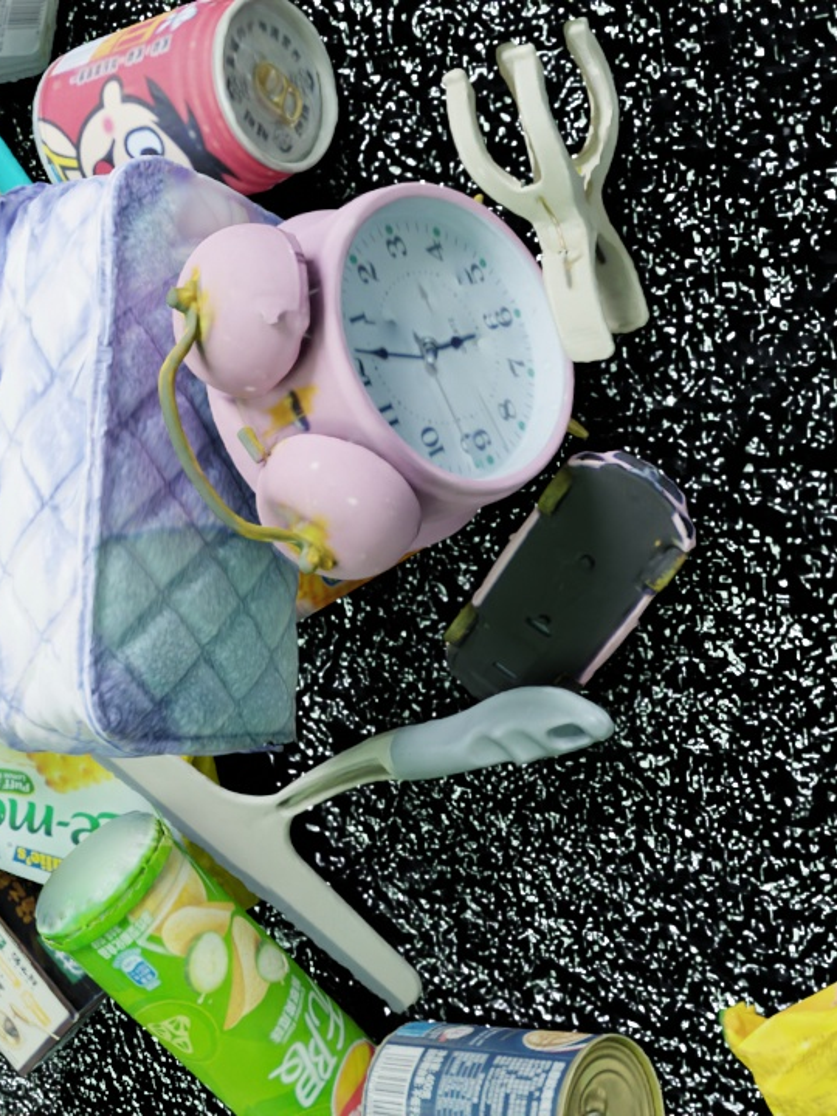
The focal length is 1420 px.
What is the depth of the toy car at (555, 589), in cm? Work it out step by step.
Endpoints: (649, 463), (484, 698)
Physical size: about 10.3 cm
Size in pixels = sqrt((649 - 484)^2 + (698 - 463)^2) = 287 px
Depth = focal length * physical size / size in pixels = 1420 * 10.3 / 287 = 51.0 cm
